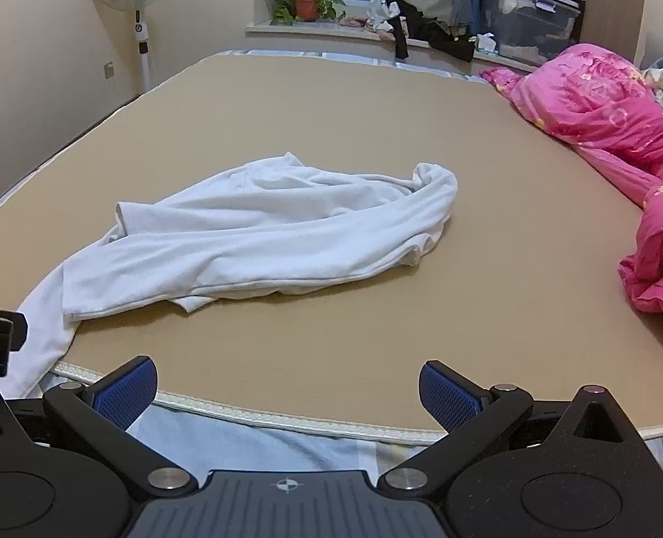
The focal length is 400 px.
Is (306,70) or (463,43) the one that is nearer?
(306,70)

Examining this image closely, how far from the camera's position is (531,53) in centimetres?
200.3

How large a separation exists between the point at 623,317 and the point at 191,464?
23.86 inches

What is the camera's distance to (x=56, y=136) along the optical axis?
5.526ft

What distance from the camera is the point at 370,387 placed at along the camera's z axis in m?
0.382

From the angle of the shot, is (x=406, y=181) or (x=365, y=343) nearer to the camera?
(x=365, y=343)

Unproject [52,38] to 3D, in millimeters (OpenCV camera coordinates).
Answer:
(-1351, -1159, 1399)

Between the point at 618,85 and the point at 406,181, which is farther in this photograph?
the point at 618,85

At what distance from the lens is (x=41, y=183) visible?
596 mm

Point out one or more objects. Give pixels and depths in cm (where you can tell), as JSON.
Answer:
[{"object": "potted plant", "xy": [305, 2], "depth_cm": 217.5}, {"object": "pink quilt", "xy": [658, 186]}, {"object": "storage box", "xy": [530, 21], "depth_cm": 187.0}]

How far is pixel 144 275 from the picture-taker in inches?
17.36

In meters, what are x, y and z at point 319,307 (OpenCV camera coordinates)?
(-0.013, 0.043, 0.455)

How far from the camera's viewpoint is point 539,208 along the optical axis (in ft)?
2.324

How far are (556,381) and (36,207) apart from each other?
0.798m

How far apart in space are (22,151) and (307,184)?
5.733 ft

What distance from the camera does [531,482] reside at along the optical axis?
54 millimetres

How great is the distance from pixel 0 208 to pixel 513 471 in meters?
0.789

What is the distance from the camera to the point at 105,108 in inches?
79.24
